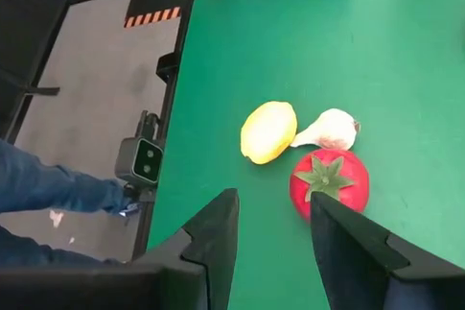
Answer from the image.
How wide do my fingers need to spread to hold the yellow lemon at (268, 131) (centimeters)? 6.6 cm.
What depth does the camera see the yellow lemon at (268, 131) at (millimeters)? 300 mm.
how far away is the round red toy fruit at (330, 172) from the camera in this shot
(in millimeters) 248 mm.
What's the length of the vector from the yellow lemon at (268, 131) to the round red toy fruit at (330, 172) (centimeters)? 7.8 cm.
